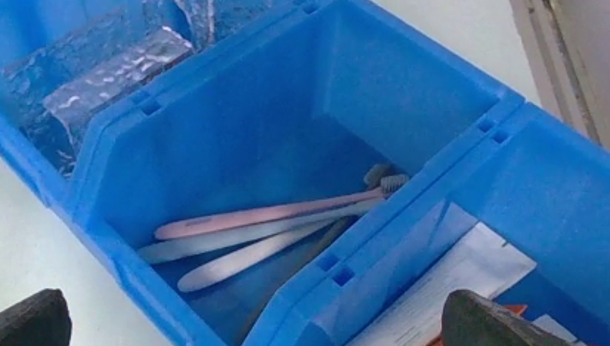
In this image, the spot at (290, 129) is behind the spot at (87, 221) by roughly five inches.
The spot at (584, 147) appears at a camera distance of fifteen inches.
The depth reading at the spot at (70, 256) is seventeen inches.
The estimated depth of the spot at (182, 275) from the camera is seventeen inches.
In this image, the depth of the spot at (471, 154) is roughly fifteen inches.
